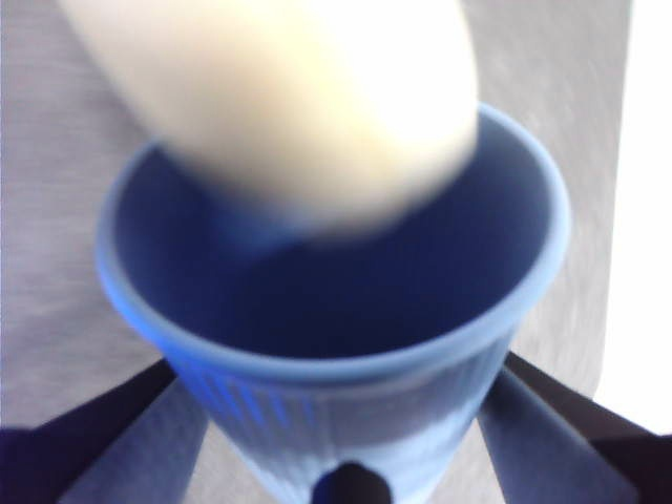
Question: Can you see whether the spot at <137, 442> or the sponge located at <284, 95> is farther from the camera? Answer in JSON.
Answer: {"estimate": "sponge located at <284, 95>"}

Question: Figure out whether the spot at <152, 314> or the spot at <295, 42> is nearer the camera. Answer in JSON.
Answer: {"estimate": "spot at <152, 314>"}

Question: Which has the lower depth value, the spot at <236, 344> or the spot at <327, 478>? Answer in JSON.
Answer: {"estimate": "spot at <327, 478>"}

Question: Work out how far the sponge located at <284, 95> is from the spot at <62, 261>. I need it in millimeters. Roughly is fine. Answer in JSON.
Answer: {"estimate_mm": 108}

